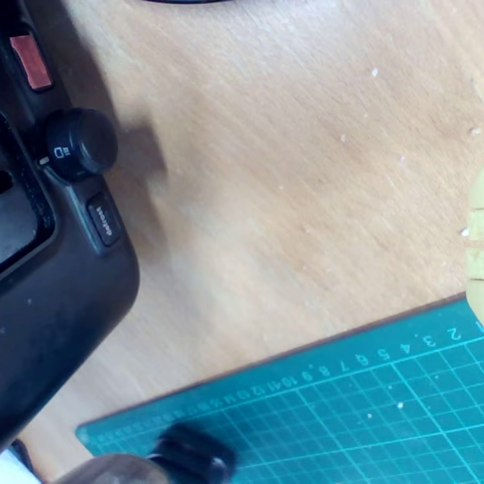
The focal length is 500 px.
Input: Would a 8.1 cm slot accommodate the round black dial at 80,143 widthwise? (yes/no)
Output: yes
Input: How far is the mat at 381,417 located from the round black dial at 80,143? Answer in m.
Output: My estimate is 0.241 m.
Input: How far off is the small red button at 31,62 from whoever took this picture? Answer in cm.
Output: The small red button at 31,62 sits about 22.9 cm away.
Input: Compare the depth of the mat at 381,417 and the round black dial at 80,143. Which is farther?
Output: The mat, I'd say.
